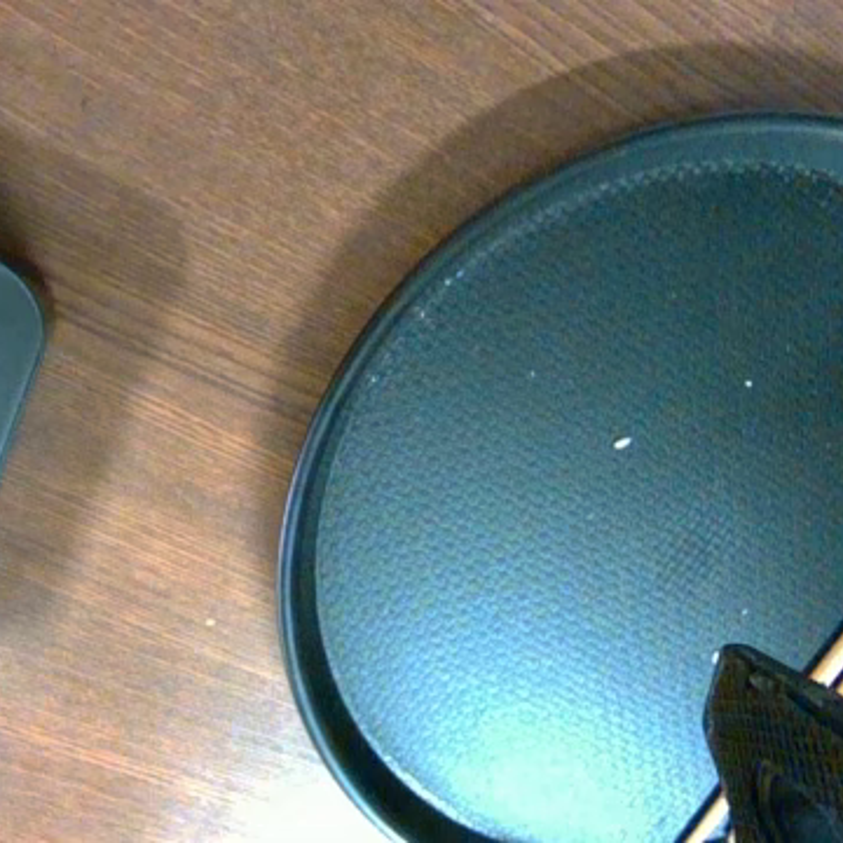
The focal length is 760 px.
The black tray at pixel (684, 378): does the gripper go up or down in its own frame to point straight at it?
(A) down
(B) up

(A)

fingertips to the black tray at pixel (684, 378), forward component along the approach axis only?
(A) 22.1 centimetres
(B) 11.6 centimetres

(A)

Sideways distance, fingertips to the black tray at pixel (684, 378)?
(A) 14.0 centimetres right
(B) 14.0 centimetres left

(A)

